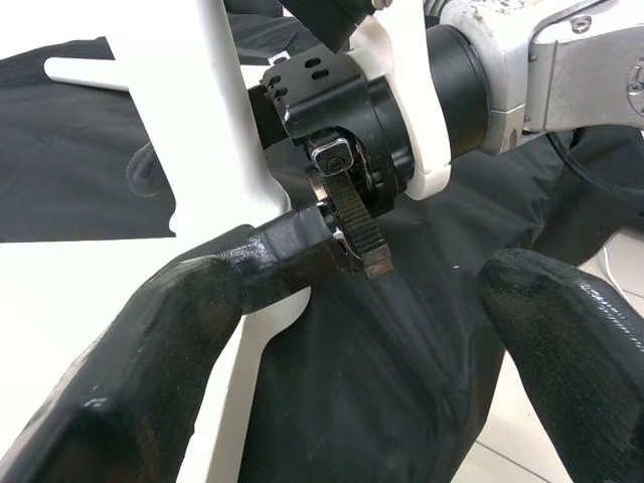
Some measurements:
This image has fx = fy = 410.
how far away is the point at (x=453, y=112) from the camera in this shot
13.5 cm.
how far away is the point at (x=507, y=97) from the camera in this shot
13.4 cm.
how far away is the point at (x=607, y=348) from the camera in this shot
6.2 cm.
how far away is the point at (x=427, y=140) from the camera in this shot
12.6 cm.
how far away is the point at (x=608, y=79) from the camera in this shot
12.7 cm.
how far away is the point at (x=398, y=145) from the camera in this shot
12.7 cm.
